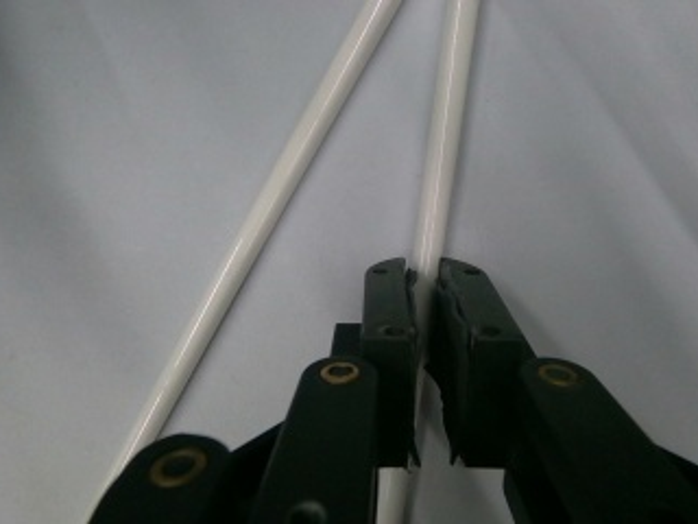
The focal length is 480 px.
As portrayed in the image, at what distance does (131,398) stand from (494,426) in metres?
0.09

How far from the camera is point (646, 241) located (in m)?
0.11

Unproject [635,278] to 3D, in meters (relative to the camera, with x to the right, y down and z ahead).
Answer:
(0.066, 0.004, 0.106)

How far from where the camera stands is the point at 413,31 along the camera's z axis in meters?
0.12

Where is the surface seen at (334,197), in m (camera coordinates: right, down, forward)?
(-0.003, -0.016, 0.116)

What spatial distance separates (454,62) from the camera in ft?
0.39

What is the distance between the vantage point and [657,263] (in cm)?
10.6

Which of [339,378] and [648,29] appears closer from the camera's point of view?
[339,378]

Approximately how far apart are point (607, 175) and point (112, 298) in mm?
123

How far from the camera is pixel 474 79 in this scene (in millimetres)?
117

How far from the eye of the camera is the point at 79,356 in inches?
4.59

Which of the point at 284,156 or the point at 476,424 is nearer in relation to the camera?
the point at 476,424

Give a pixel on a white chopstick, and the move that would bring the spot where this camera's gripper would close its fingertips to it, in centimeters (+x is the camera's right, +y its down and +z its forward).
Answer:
(441, 164), offset (0.8, -3.0, 0.3)

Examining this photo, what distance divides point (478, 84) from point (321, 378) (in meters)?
0.09

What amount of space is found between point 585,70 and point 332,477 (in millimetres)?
114

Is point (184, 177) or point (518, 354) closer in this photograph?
point (518, 354)

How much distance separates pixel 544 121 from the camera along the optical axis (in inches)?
4.48

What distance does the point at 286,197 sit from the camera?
0.12 meters
